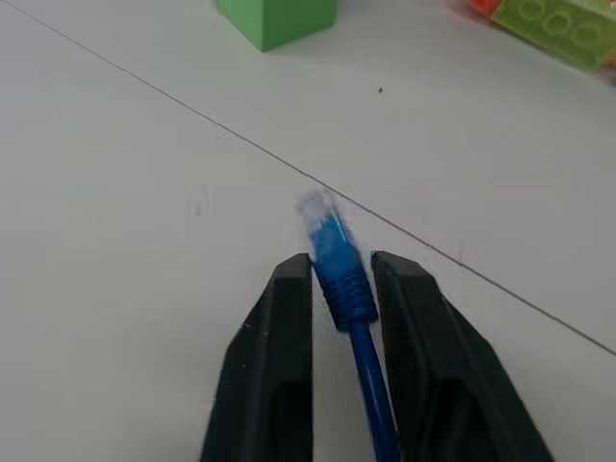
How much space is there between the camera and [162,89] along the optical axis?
17.6 cm

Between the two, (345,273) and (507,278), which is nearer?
(345,273)

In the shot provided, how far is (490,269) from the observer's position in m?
0.141

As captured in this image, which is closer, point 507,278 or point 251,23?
point 507,278

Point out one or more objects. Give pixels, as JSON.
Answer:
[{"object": "blue Ethernet cable", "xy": [339, 264]}]

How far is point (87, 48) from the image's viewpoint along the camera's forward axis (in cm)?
18.6

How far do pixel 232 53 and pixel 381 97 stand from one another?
0.080m

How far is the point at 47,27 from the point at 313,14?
0.451 feet

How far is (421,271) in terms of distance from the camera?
0.269 ft

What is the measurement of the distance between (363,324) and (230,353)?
0.111 feet

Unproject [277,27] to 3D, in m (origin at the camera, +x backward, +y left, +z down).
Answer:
(-0.193, 0.013, -0.104)

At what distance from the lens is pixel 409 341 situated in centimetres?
6.7

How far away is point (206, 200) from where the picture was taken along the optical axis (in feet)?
0.478

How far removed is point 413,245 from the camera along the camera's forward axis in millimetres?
144

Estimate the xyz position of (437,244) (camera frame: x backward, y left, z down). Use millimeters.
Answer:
(-145, -51, 5)

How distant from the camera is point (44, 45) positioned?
18.5cm

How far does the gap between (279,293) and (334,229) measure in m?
0.039

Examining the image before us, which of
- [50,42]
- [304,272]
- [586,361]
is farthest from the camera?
[50,42]
